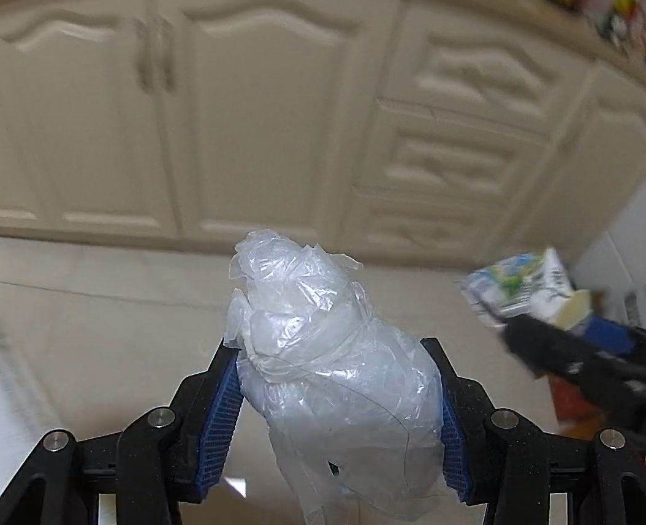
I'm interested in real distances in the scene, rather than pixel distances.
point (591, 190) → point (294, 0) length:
81 cm.
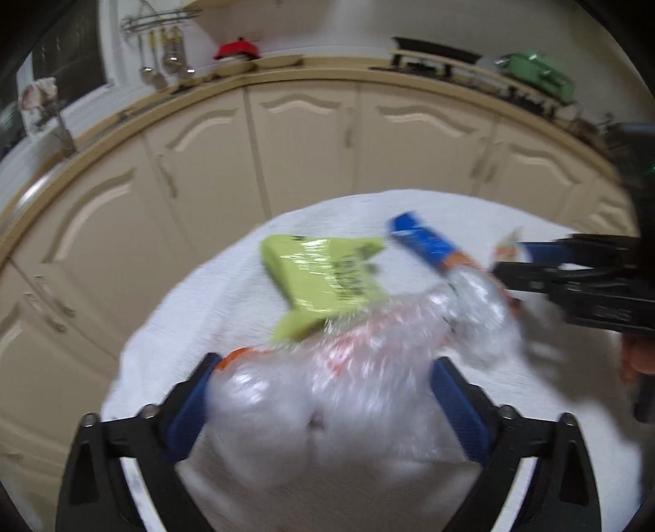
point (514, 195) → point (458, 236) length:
70 cm.
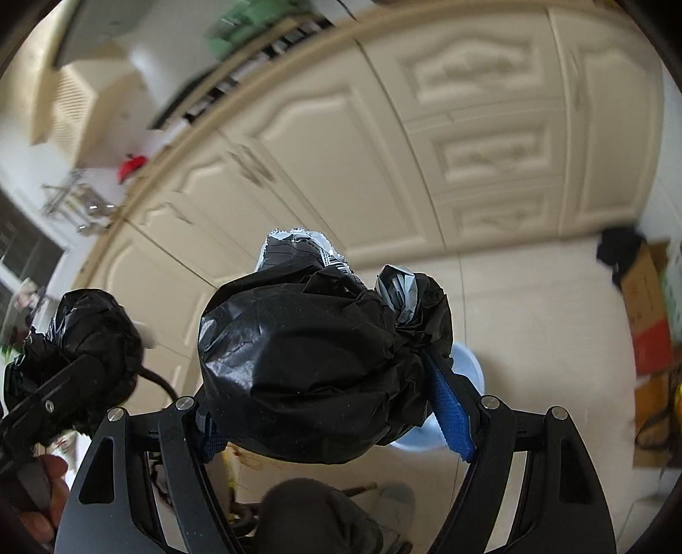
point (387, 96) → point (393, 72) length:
6 cm.
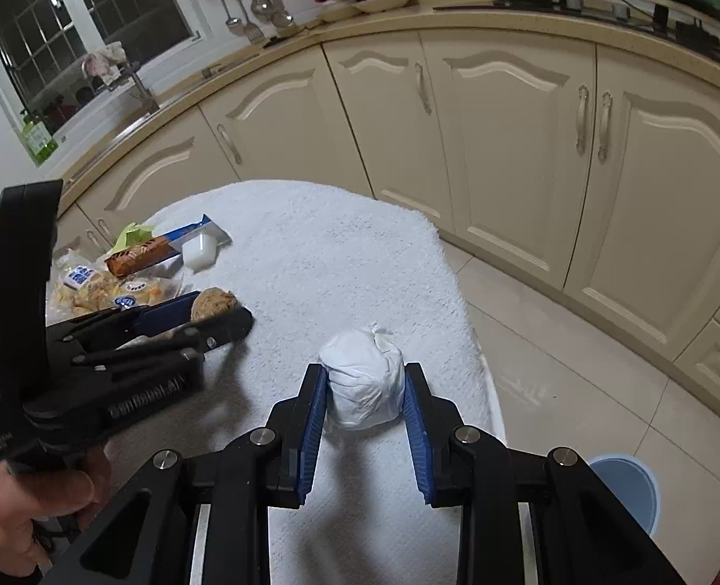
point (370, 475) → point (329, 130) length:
108 cm.
